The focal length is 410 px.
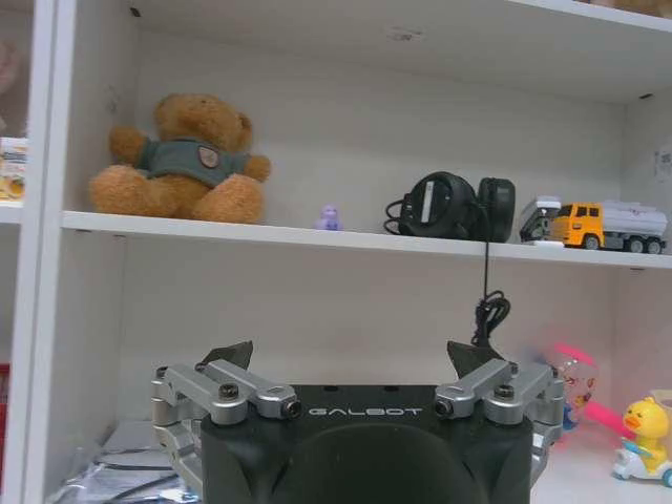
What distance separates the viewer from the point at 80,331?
50.8 centimetres

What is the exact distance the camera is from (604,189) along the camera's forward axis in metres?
0.849

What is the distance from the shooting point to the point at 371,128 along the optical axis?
29.63 inches

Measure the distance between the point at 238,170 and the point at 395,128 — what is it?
0.317m

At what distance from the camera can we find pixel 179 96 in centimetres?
61.0

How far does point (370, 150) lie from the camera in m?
0.754

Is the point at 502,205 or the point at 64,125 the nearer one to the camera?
the point at 64,125

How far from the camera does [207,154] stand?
587mm

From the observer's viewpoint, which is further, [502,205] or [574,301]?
[574,301]

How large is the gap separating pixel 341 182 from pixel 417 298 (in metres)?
0.258

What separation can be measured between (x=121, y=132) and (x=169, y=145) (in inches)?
2.73

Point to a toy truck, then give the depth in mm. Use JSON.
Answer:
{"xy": [604, 226], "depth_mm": 692}

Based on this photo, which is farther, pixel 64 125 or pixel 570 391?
pixel 570 391

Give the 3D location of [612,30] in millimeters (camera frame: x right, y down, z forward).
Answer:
(413, -330, 594)

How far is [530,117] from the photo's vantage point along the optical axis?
2.670ft

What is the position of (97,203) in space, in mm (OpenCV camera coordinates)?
(-264, -60, 462)

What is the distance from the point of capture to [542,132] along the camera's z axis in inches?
32.25

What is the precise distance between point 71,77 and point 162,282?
1.120ft
